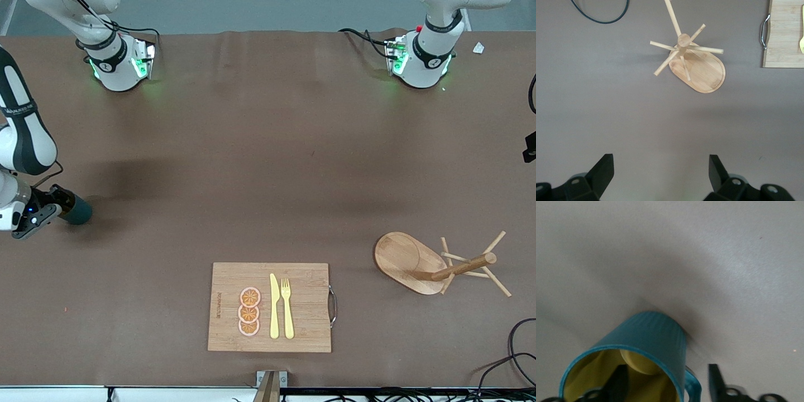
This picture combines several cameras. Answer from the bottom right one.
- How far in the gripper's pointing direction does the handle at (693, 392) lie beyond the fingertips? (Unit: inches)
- 1.5 in
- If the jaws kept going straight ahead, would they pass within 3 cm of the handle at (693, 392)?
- No
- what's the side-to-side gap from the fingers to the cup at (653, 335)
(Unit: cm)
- Left: 1.0 cm
